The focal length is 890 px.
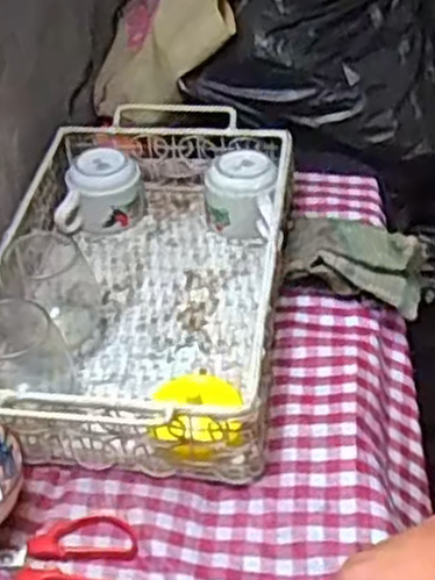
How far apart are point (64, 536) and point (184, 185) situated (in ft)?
1.490

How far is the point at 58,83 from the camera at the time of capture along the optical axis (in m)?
1.075

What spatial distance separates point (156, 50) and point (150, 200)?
0.188m

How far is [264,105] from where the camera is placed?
0.984 metres

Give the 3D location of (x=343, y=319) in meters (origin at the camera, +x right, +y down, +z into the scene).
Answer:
(0.114, 0.027, 0.830)

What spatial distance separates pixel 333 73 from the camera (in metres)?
1.004

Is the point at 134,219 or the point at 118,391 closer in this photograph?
the point at 118,391

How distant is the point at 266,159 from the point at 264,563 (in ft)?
1.400

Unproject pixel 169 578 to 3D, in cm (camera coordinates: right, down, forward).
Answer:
(-3.4, 20.4, 62.9)

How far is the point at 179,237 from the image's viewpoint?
0.921m

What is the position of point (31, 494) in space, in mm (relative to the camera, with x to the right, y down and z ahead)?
(-144, 159, 684)

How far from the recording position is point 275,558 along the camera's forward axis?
25.36 inches

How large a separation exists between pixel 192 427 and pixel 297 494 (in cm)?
9.6

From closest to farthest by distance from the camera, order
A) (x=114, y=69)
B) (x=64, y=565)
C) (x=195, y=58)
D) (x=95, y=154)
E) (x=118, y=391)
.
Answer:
(x=64, y=565), (x=118, y=391), (x=95, y=154), (x=195, y=58), (x=114, y=69)

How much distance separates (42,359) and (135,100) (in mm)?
368

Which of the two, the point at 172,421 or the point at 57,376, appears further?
the point at 57,376

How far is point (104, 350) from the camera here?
80.0 cm

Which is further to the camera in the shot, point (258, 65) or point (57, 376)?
point (258, 65)

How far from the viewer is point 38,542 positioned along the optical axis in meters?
0.648

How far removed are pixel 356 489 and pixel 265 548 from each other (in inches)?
3.16

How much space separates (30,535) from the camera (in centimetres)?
65.8

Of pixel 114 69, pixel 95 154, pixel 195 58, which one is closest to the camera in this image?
pixel 95 154

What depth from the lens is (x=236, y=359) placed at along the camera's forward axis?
0.784 m
